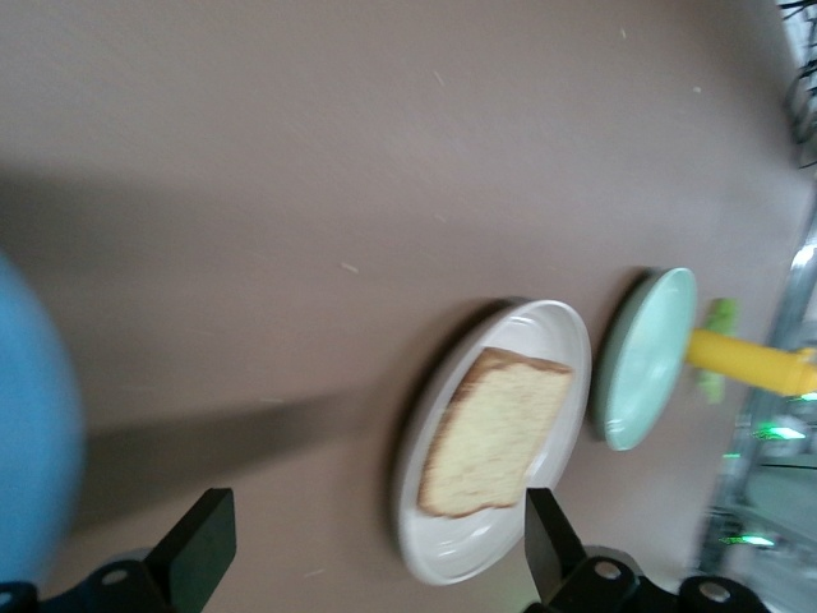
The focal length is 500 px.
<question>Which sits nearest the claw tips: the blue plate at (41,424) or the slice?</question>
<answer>blue plate</answer>
